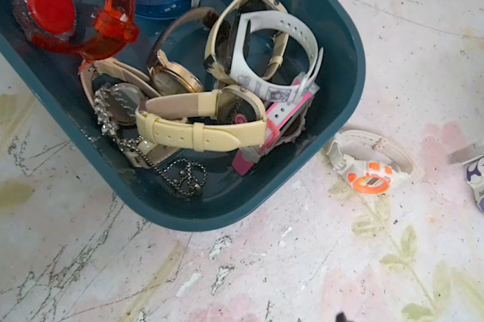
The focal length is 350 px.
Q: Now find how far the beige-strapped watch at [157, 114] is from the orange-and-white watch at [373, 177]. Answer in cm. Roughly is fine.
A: 15 centimetres.
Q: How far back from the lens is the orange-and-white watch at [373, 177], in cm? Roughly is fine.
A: 25 centimetres.
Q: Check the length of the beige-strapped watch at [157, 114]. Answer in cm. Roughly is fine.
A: 7 centimetres.
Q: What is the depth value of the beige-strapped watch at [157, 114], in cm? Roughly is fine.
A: 21 centimetres.
